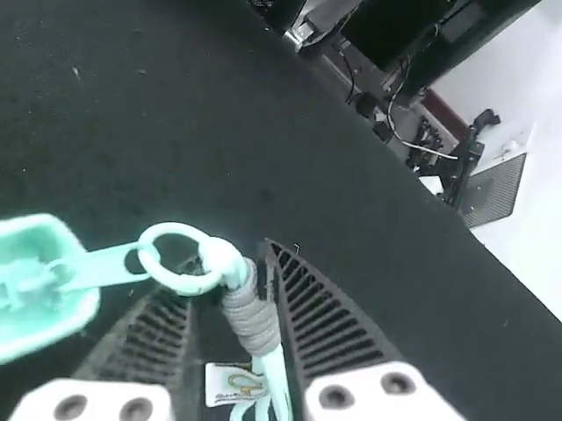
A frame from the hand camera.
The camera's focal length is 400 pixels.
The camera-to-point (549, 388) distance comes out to 14.7 inches.
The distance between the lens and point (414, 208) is 15.0 inches.
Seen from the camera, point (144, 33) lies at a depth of 12.8 inches.
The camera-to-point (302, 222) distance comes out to 12.7 inches.
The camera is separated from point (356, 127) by 15.2 inches.
